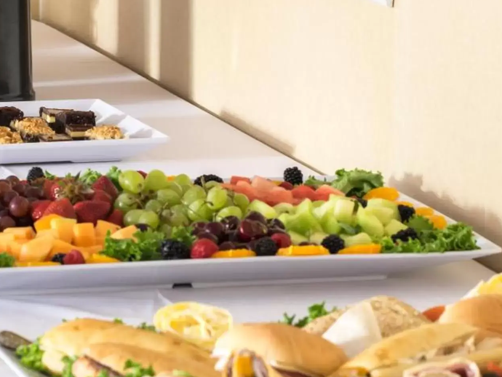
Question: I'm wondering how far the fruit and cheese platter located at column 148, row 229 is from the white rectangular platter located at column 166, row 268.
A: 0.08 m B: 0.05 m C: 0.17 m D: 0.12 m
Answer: A

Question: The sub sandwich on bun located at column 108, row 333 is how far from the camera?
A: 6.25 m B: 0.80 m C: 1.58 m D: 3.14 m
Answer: C

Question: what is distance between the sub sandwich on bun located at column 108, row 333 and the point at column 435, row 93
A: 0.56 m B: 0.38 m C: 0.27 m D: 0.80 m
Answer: A

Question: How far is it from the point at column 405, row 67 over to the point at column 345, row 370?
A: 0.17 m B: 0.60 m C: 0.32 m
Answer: B

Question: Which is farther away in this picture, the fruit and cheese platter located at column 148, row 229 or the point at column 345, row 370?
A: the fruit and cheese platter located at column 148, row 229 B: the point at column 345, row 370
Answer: A

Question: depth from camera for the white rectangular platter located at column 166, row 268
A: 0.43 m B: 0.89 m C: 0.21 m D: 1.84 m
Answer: D

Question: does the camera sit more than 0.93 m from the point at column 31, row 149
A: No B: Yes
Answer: B

